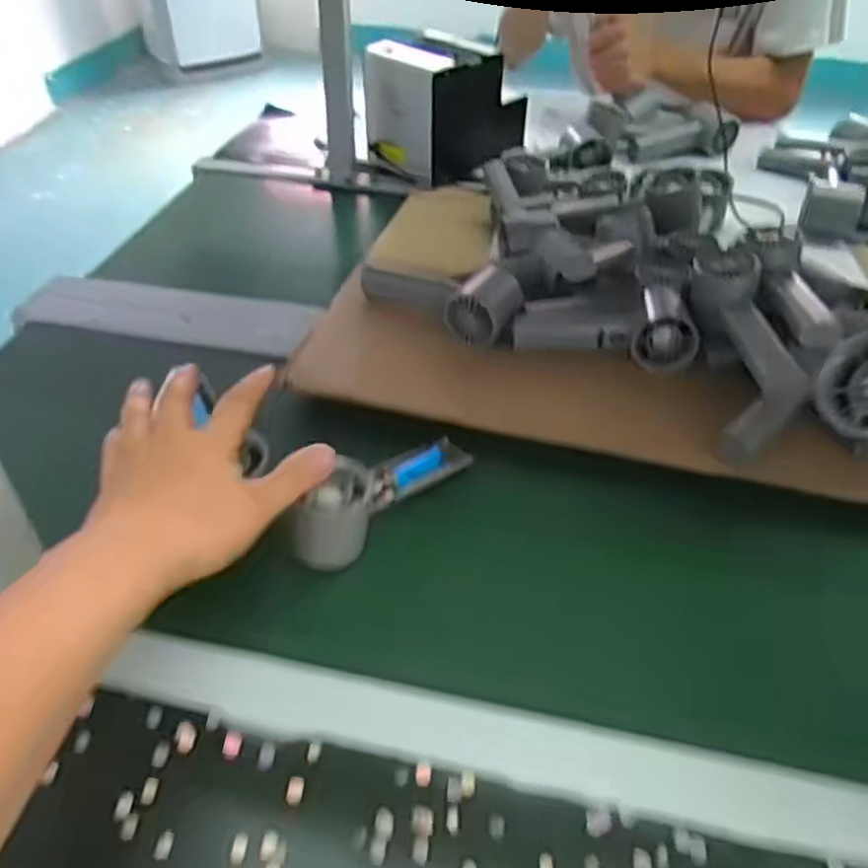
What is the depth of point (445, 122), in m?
0.934
